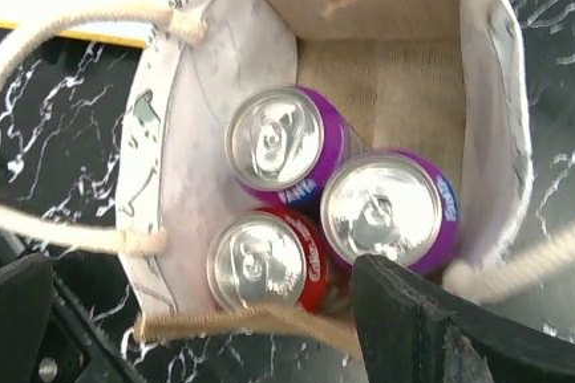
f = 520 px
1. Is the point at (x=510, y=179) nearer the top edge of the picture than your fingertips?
Yes
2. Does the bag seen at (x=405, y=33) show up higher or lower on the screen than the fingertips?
Higher
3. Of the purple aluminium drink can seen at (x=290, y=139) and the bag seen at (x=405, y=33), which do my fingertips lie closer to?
The purple aluminium drink can
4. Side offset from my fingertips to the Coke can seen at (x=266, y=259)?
Right by 1.0 inches
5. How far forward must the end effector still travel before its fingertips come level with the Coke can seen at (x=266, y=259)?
2.4 inches
